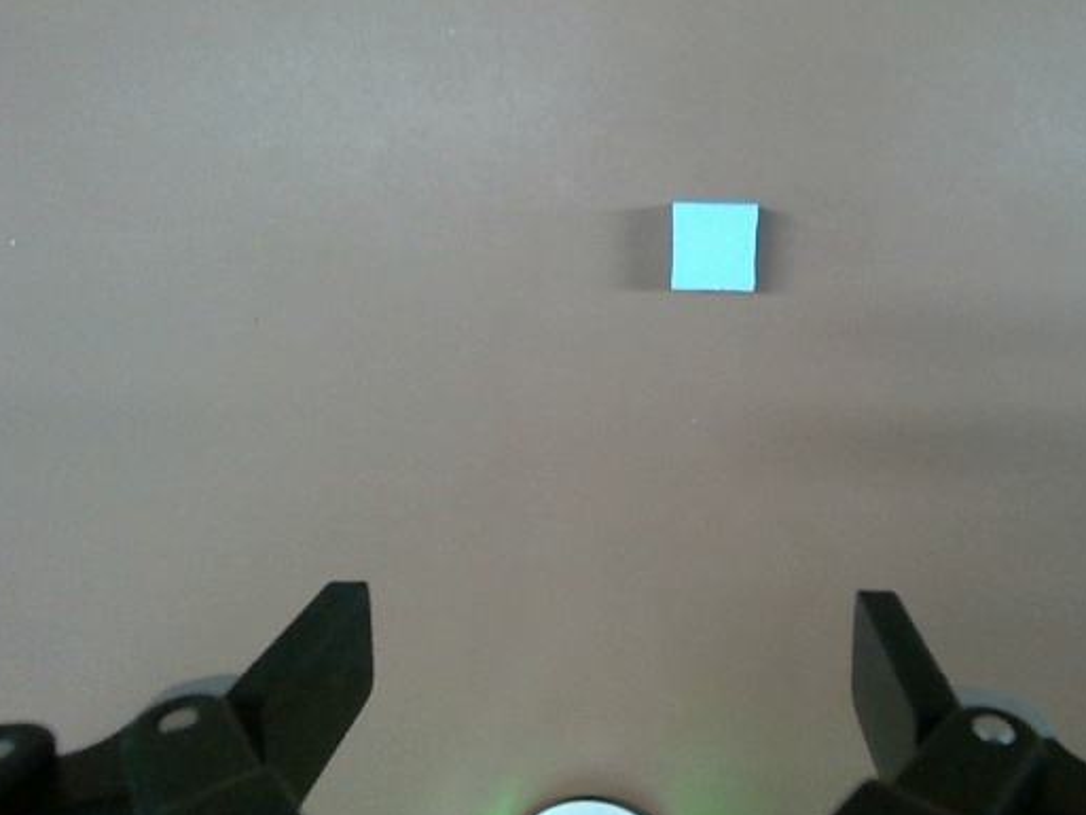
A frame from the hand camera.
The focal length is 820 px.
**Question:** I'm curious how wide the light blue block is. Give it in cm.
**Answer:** 5.7 cm

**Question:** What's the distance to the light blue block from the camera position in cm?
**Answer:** 58.2 cm

